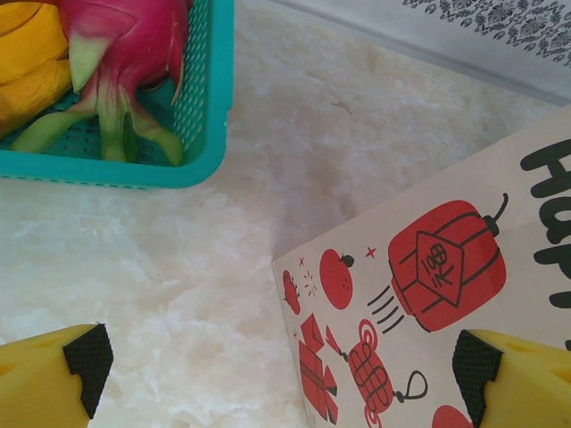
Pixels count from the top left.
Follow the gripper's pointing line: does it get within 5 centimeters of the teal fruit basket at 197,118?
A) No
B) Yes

A

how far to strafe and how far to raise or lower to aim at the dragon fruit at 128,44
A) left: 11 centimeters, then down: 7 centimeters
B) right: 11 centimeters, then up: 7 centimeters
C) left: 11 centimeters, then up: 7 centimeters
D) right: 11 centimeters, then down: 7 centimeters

C

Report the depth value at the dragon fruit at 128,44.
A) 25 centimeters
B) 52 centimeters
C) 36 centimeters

A

